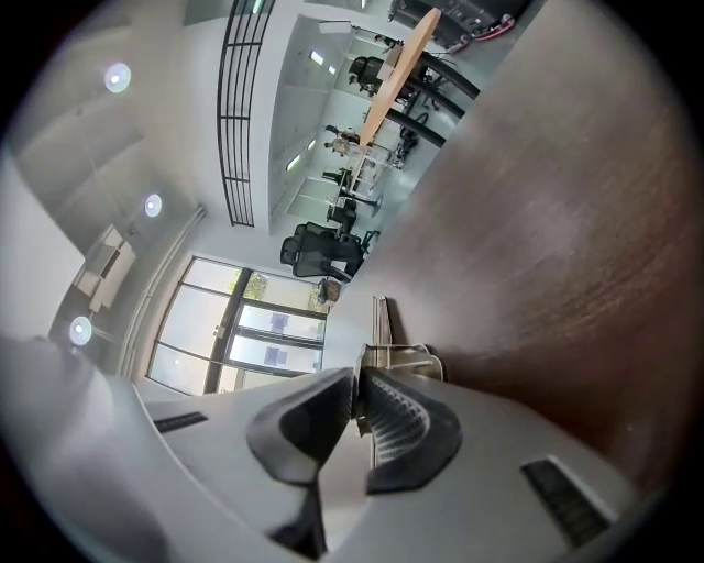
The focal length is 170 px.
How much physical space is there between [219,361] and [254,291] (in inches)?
78.74

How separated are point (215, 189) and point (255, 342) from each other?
435.0 cm

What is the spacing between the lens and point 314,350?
13.374ft

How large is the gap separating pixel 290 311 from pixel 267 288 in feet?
3.143

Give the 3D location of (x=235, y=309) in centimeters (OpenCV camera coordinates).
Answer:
(-311.7, 62.0, 375.5)

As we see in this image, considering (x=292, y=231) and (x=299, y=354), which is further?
(x=292, y=231)

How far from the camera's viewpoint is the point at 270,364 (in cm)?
351.5

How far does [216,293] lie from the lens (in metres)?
3.745

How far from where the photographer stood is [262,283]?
14.345 feet

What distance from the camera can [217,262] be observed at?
406.7 cm

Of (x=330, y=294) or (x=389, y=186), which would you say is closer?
(x=389, y=186)

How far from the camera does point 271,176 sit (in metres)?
3.403

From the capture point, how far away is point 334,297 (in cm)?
437.7

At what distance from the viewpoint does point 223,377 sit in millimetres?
2936

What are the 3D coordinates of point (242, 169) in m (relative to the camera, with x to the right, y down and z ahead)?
(-2.775, -2.843, 3.114)

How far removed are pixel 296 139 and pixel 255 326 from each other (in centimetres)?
571.8

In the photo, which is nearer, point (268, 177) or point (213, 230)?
point (268, 177)

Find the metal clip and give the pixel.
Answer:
(393, 354)
